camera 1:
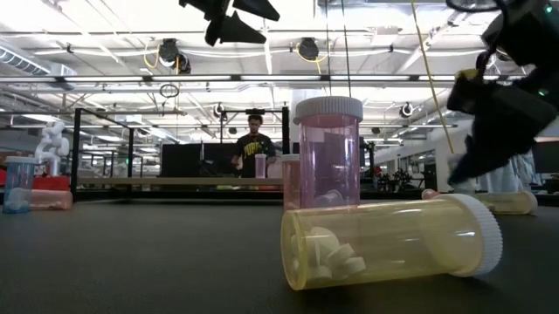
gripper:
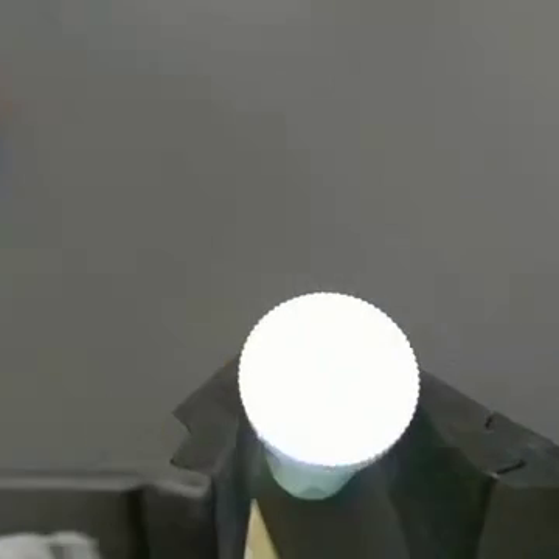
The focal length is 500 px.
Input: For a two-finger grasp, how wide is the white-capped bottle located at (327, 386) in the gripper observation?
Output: approx. 27 millimetres
